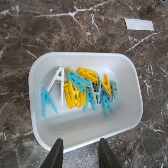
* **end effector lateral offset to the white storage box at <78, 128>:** 5mm to the left.
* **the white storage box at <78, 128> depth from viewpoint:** 235mm.
